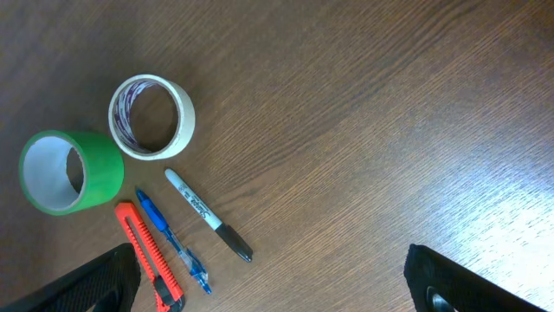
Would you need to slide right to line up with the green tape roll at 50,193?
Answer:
no
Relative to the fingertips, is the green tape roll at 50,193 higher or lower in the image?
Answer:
In the image, the green tape roll at 50,193 appears higher than the fingertips.
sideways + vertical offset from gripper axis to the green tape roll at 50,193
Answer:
The gripper should go 0.254 m to the left and 0.099 m down.
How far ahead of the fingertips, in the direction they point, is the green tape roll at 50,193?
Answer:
Around 0.194 m to go.
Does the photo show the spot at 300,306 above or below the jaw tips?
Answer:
The spot at 300,306 appears below the jaw tips in the photo.
